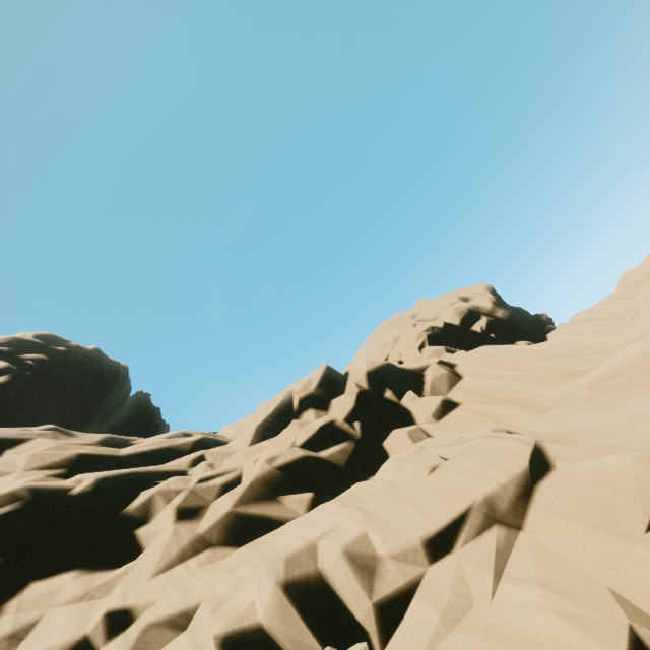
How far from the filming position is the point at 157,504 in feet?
30.9

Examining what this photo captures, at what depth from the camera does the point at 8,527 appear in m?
8.91

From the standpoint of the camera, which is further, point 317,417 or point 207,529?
point 317,417

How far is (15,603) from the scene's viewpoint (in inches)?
297

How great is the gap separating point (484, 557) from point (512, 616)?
103 centimetres

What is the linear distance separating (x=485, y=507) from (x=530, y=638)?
82.9 inches

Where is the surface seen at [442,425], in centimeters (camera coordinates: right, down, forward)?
(408, 348, 1130)

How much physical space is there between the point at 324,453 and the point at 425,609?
6.14 metres

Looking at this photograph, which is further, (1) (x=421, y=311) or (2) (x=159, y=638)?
(1) (x=421, y=311)

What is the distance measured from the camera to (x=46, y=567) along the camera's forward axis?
328 inches

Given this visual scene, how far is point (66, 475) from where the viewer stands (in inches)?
425

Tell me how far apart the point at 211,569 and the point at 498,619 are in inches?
251

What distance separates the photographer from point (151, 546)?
852 cm

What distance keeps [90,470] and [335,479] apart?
8.62 m

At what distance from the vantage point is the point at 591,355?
10375 millimetres

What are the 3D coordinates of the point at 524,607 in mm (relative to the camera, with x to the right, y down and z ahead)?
(2485, 3522, 4047)

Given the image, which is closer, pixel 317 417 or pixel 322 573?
pixel 322 573

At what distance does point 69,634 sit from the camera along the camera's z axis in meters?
6.59

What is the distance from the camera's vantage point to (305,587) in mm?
5422

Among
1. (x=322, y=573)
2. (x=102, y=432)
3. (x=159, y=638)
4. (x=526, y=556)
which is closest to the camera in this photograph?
(x=526, y=556)

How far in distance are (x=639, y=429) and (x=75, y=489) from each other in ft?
45.4

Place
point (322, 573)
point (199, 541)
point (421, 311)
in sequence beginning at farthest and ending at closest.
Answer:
point (421, 311) > point (199, 541) > point (322, 573)

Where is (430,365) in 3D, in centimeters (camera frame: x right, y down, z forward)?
(436, 166, 1348)
